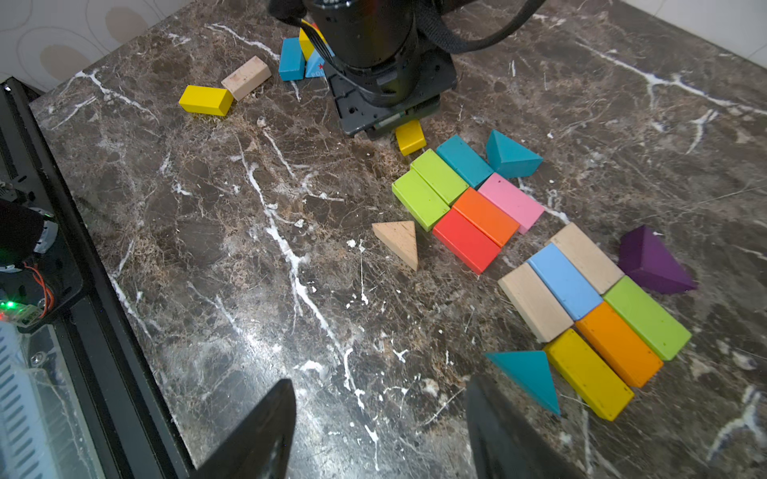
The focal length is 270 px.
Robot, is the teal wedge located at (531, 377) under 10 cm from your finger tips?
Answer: Nope.
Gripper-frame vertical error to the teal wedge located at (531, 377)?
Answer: Down: 9.1 cm.
